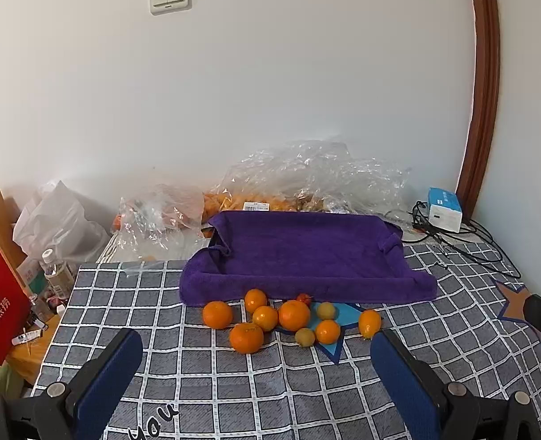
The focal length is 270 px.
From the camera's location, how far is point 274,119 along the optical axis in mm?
599

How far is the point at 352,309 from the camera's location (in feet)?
1.212

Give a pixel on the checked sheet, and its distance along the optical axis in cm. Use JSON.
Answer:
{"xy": [262, 410], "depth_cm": 23.1}

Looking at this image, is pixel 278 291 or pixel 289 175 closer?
pixel 278 291

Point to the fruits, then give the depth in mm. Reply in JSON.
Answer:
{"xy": [288, 320], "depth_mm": 323}

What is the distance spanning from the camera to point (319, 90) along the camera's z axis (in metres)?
0.572

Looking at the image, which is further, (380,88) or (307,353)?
(380,88)

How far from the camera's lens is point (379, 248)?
49.8cm

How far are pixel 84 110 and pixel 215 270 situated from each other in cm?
53.0

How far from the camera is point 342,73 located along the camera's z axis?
554 mm

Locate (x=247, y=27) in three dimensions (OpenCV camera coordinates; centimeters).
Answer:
(-4.4, -42.3, 48.7)

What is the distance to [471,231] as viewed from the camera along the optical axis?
598mm

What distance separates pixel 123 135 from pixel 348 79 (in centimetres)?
54.4

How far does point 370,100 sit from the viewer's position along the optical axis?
0.588 metres

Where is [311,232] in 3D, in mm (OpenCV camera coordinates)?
(83, 24, 543)

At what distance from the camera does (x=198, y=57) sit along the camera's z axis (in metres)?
0.510

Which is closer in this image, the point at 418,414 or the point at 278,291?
the point at 418,414

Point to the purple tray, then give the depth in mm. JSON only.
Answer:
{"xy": [306, 255], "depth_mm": 479}

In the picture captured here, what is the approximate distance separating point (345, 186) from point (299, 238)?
7.19 inches

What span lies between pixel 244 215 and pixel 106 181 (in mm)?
394
